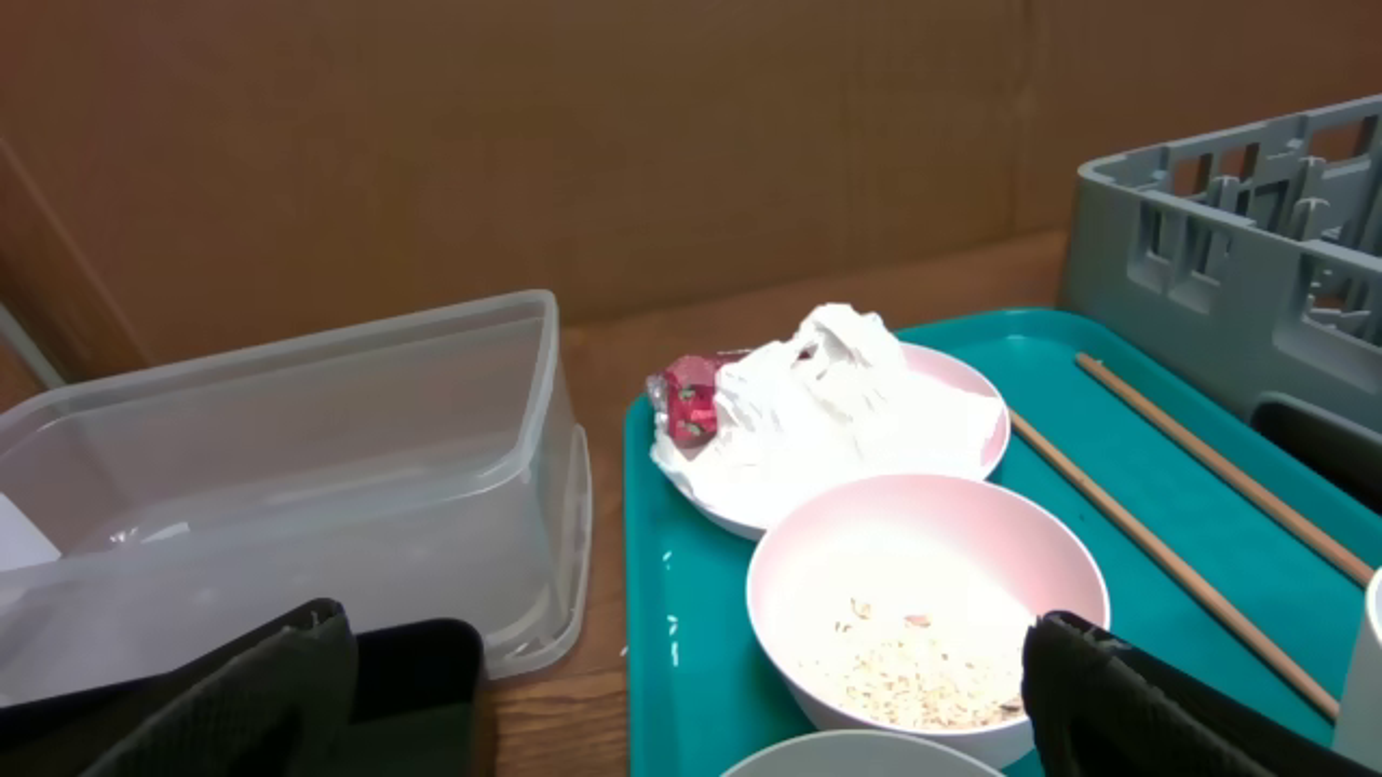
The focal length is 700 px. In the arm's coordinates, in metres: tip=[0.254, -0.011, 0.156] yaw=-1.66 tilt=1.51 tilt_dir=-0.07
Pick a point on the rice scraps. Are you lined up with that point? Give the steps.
Rice scraps: pixel (918, 674)
Spot straight below the gripper: below the image
Error right in the image ≈ 0.058 m
Error up in the image ≈ 0.100 m
Image right, in the arm's axes = (cos(yaw), sin(yaw)) = (cos(-1.66), sin(-1.66)) = (-0.089, -0.996)
Image up, in the arm's axes = (-sin(yaw), cos(yaw)) = (0.996, -0.089)
Move = error right × image right + error up × image up = 0.058 × (-0.089, -0.996) + 0.100 × (0.996, -0.089) = (0.094, -0.067) m
Goal = tip + move = (0.254, -0.011) + (0.094, -0.067) = (0.348, -0.078) m
Length of the move = √(0.094² + (-0.067)²) = 0.115 m
Lined up (within 0.02 m)? 0.115 ≥ 0.02, so no
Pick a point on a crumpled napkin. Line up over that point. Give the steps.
Crumpled napkin: pixel (832, 374)
Spot straight below the gripper: below the image
Error right in the image ≈ 0.057 m
Error up in the image ≈ 0.274 m
Image right, in the arm's axes = (cos(yaw), sin(yaw)) = (cos(-1.66), sin(-1.66)) = (-0.089, -0.996)
Image up, in the arm's axes = (-sin(yaw), cos(yaw)) = (0.996, -0.089)
Move = error right × image right + error up × image up = 0.057 × (-0.089, -0.996) + 0.274 × (0.996, -0.089) = (0.268, -0.081) m
Goal = tip + move = (0.254, -0.011) + (0.268, -0.081) = (0.522, -0.092) m
Length of the move = √(0.268² + (-0.081)²) = 0.280 m
Lined up already (within 0.02 m)? 0.280 ≥ 0.02, so no
